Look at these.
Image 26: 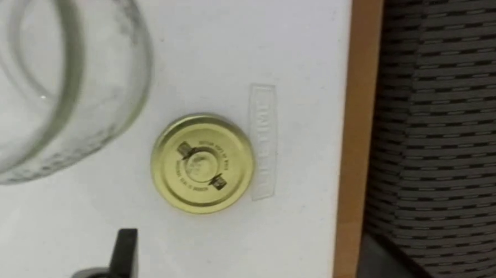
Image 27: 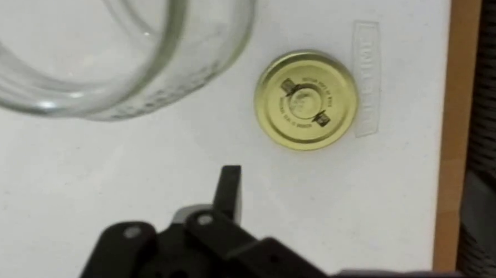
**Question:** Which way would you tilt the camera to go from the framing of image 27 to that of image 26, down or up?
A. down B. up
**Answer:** B. up

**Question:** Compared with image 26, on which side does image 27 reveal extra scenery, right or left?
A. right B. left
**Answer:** B. left

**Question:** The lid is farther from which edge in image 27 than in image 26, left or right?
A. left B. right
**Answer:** A. left

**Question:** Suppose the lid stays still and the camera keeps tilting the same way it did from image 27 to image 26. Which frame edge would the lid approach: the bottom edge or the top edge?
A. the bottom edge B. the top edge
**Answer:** A. the bottom edge

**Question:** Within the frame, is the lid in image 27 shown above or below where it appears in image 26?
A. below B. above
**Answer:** B. above

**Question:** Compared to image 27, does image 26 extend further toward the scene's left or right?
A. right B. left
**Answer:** A. right

